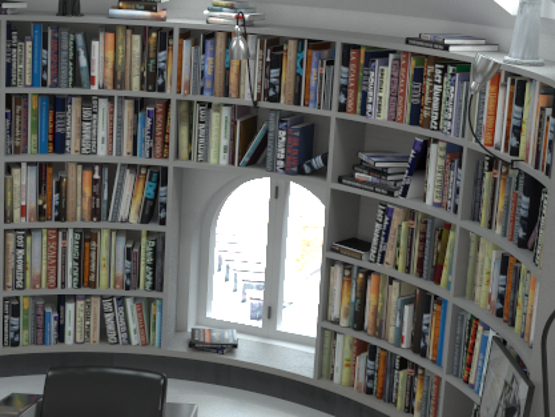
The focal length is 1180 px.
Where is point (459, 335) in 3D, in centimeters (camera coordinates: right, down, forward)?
(87, 61, 571)

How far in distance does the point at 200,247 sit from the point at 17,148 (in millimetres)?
1305

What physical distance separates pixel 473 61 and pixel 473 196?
636mm

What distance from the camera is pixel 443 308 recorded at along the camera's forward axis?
582 cm

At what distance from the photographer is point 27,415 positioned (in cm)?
478

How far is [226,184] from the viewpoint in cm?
704

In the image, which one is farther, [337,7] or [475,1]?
[337,7]

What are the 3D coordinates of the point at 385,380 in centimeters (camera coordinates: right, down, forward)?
(57, 90, 626)

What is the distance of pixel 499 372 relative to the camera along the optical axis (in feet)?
16.9

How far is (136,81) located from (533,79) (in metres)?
2.35

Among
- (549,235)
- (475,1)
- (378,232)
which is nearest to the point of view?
(549,235)

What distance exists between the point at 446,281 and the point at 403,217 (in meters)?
0.43

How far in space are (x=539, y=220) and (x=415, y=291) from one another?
1239 mm

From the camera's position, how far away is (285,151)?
6394 millimetres

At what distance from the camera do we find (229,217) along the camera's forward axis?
2937 centimetres

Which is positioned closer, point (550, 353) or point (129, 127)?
point (550, 353)

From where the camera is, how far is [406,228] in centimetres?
601

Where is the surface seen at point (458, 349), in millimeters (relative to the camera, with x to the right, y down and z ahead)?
(870, 678, 5727)

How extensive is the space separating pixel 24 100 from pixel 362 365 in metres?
2.35

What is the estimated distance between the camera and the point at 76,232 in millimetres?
6668

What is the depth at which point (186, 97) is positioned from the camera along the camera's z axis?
6.48m

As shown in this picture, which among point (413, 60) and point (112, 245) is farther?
point (112, 245)

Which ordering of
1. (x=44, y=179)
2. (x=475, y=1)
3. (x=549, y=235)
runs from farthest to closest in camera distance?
(x=44, y=179) → (x=475, y=1) → (x=549, y=235)
